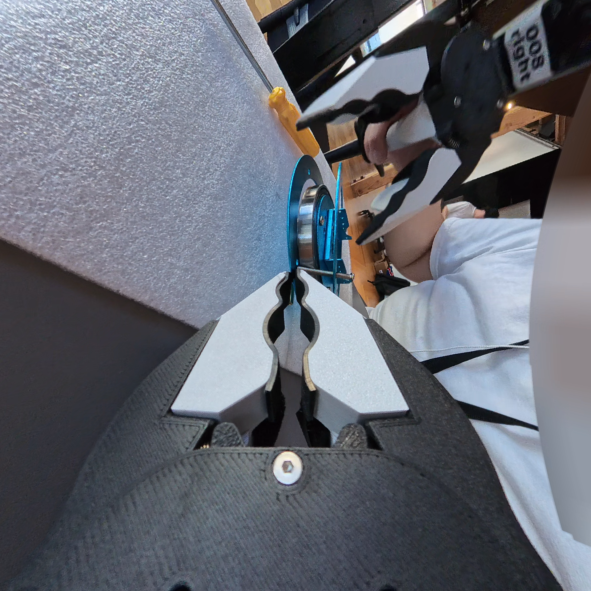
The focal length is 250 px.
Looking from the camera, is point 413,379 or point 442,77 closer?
point 413,379

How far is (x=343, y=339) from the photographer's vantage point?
8.7 centimetres

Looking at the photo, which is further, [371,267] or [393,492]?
[371,267]

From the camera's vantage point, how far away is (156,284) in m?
0.105

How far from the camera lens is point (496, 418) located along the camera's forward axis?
0.209m

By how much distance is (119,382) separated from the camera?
0.087 m

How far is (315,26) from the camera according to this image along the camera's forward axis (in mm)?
458

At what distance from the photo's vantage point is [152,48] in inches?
5.02

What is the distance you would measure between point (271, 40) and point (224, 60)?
1078 mm

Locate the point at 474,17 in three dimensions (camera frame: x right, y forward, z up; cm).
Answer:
(74.2, 102.6, 115.0)

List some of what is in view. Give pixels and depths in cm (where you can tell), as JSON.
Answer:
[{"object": "white shirt", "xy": [464, 319], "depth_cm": 26.5}, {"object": "yellow screwdriver handle", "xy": [292, 121]}, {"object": "blue ring assembly", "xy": [308, 220]}, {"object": "long screw", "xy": [324, 272], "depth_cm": 16.5}]

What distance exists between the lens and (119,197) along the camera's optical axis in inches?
3.91

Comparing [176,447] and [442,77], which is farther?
[442,77]

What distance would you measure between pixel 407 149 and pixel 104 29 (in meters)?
0.224

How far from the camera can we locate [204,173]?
0.140 metres

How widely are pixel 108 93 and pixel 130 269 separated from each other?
7.6cm

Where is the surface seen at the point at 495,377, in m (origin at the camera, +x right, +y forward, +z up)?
(0.183, 0.226, -0.075)

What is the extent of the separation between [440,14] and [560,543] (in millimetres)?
1655
